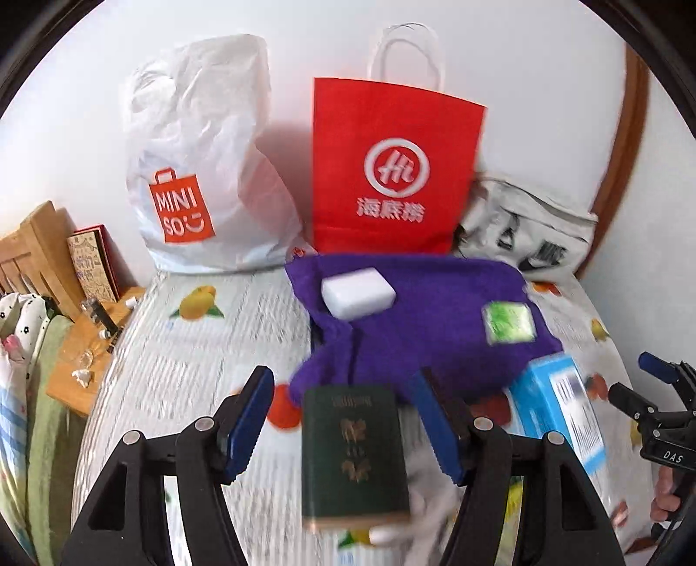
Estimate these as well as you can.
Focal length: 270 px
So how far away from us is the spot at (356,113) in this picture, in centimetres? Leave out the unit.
26.9

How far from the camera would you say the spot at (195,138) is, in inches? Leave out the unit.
8.3

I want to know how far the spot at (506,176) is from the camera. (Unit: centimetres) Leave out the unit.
33.5

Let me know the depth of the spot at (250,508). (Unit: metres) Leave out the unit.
0.180

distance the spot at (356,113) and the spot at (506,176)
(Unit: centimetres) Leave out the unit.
25.6

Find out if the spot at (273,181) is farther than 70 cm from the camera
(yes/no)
no

